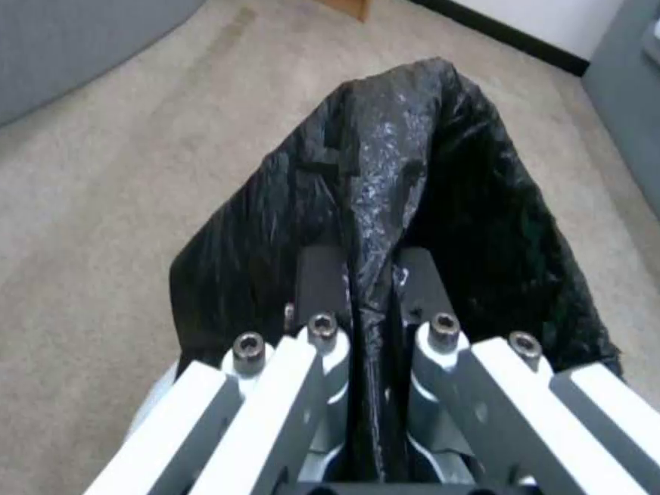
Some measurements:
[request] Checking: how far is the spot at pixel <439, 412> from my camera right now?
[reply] 8.9 cm
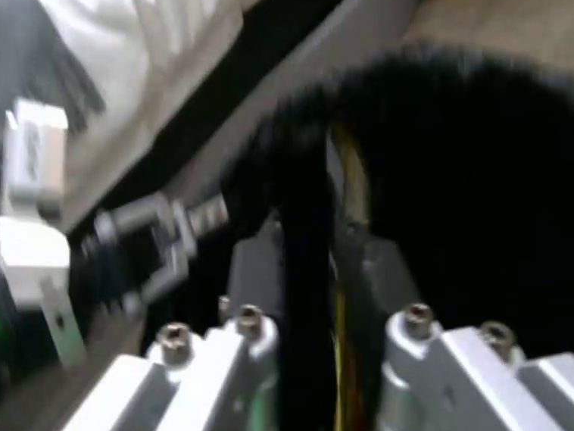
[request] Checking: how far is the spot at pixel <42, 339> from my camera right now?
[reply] 18.3 cm
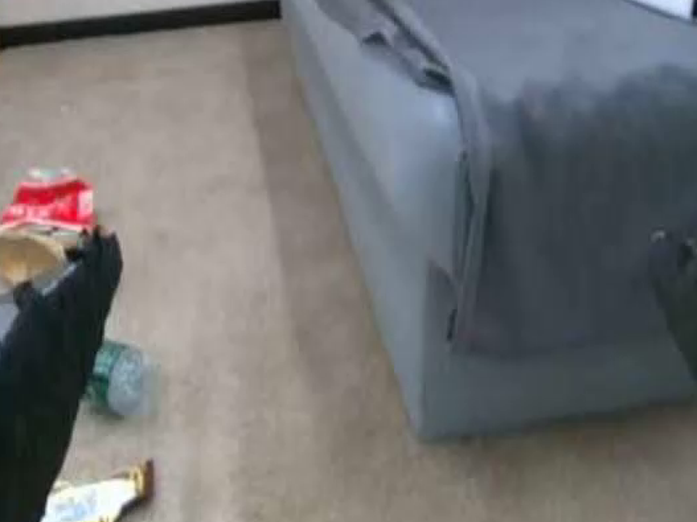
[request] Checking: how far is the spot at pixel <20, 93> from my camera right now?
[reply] 154.0 cm
